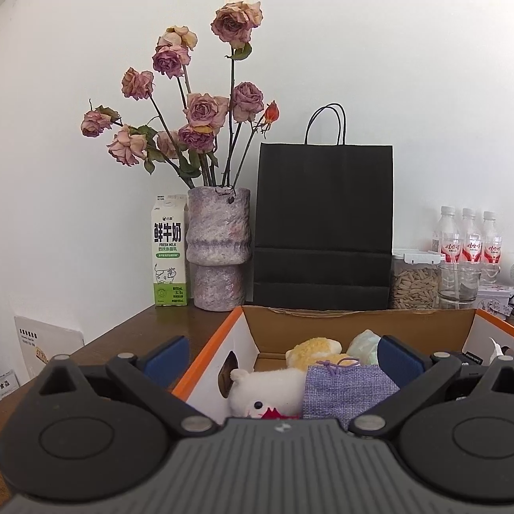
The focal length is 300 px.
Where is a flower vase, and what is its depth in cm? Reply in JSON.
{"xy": [219, 233], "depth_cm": 53.9}
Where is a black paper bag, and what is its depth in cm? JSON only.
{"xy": [324, 199], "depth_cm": 52.9}
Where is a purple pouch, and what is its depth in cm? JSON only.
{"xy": [342, 393], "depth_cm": 20.9}
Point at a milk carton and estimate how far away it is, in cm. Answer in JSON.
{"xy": [168, 211], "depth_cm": 57.2}
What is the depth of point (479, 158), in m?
0.584
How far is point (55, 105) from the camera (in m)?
0.658
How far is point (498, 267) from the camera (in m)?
0.567
